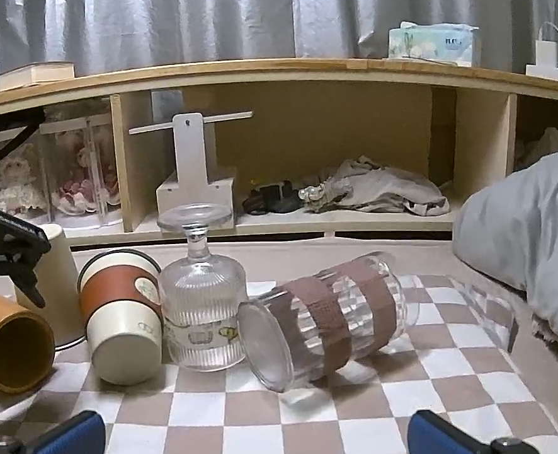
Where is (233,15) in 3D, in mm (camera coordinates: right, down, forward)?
(-99, -495, 1013)

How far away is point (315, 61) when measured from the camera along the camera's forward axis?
29.36 inches

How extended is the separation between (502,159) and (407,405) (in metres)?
0.66

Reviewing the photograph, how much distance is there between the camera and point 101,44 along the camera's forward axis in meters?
1.00

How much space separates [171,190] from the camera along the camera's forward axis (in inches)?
31.23

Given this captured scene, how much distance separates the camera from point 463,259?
0.74 meters

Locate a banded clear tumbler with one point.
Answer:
(326, 323)

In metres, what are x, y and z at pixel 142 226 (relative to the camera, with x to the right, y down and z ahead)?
(-0.251, -0.004, 0.841)

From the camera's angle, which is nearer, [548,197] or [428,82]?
[548,197]

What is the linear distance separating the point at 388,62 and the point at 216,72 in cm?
28.5

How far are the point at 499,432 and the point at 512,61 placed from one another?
3.434ft

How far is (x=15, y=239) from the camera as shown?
30.1 cm

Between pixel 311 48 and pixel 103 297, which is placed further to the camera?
pixel 311 48

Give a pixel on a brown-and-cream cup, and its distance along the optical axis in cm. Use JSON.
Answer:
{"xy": [120, 323], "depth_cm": 34.0}

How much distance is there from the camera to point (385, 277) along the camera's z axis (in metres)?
0.36

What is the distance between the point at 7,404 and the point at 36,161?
2.289 ft

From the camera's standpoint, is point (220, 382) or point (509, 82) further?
point (509, 82)

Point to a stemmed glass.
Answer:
[200,301]

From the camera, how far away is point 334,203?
2.970 ft

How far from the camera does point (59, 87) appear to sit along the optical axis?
734mm
